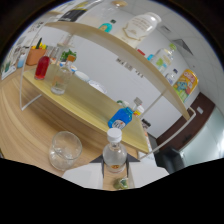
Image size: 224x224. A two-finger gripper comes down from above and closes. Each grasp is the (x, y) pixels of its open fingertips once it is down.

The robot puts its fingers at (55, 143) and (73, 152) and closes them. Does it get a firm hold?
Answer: No

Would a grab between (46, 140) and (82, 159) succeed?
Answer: Yes

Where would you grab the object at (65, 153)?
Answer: [[48, 139], [81, 158]]

